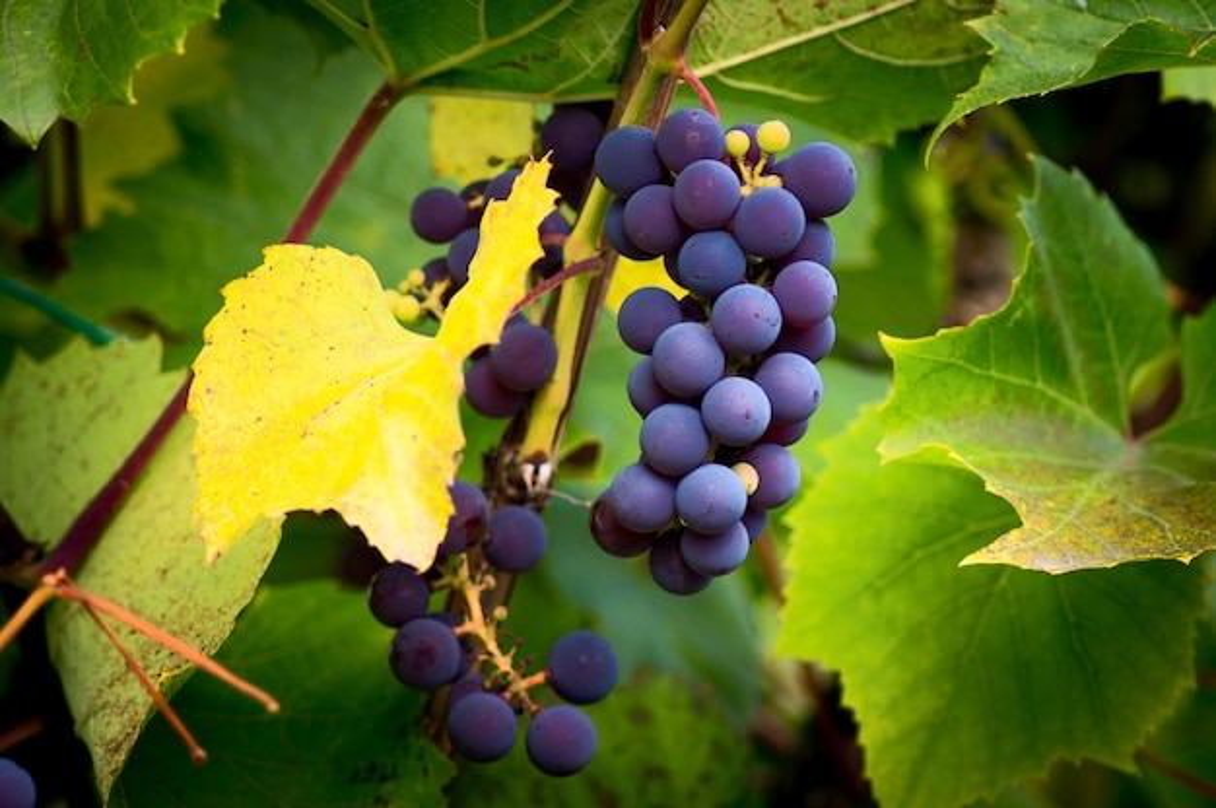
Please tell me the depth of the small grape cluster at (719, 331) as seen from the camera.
The small grape cluster at (719, 331) sits about 34.7 centimeters away.
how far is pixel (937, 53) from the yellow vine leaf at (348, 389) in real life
My estimate is 16.6 centimeters.
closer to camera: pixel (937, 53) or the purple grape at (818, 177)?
The purple grape at (818, 177) is nearer.
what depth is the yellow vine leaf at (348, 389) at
It's roughly 34.8 centimeters from the lens.
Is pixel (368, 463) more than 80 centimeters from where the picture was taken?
No.
